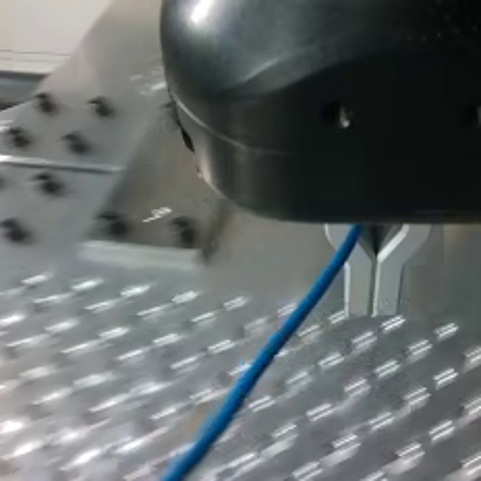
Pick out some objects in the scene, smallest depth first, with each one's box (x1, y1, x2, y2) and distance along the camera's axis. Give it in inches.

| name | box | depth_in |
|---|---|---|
| black bolt | [100, 211, 129, 238] | 10.1 |
| black bolt | [170, 216, 197, 249] | 10.3 |
| black bolt | [33, 172, 64, 197] | 11.0 |
| black bolt | [62, 133, 89, 155] | 11.9 |
| black bolt | [6, 126, 31, 149] | 12.0 |
| black bolt | [89, 97, 114, 118] | 12.6 |
| black bolt | [35, 93, 58, 114] | 12.7 |

